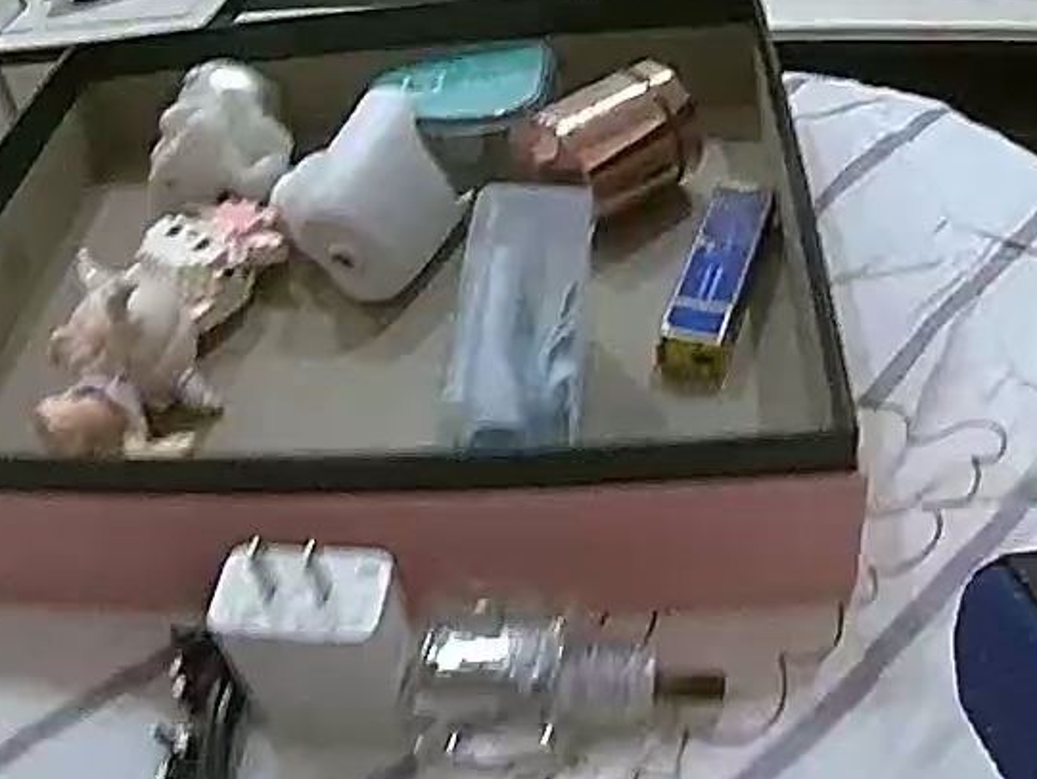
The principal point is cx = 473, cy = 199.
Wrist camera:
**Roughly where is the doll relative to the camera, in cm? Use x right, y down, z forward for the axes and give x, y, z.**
[-9.7, 3.7, 33.9]

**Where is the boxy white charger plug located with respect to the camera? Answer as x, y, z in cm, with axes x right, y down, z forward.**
[-3.0, 8.7, 24.3]

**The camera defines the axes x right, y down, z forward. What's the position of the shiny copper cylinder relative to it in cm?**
[5.4, -3.1, 38.5]

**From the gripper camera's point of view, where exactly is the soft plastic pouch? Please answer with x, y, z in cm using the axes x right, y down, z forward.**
[1.6, 2.7, 27.7]

